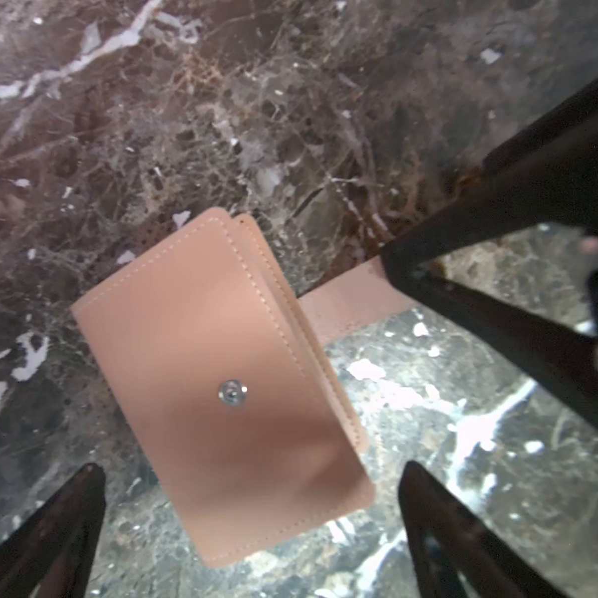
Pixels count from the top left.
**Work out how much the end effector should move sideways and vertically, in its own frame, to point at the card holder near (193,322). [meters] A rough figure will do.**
0.02 m to the left, 0.03 m up

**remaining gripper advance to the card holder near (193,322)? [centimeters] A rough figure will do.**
3 cm

